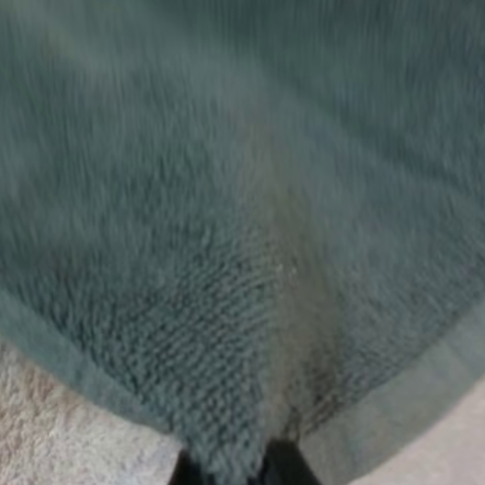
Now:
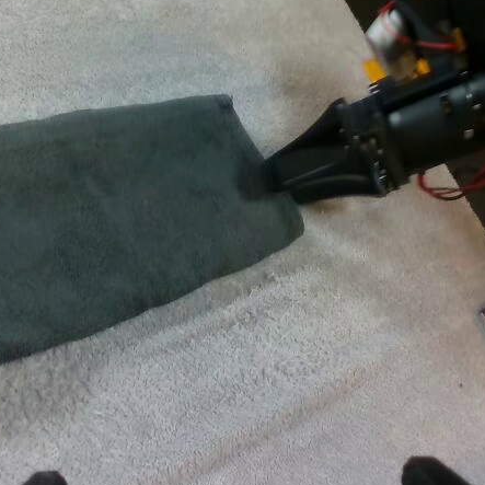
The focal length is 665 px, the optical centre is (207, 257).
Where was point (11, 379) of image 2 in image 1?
hidden
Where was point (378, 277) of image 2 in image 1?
out of view
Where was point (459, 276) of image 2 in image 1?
out of view
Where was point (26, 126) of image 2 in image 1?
out of view
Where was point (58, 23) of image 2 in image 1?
out of view
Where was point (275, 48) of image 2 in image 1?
out of view
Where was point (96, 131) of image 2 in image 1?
out of view
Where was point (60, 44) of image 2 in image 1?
out of view
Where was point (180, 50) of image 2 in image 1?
out of view
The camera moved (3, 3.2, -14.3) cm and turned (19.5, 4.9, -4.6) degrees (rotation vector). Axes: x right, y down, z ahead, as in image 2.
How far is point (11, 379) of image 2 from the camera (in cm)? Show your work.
Same point in image 1: hidden, so can't triangulate
Depth ≈ 31.5 cm
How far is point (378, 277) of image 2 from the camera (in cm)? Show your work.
Same point in image 1: out of view, so can't triangulate
Depth ≈ 48.8 cm
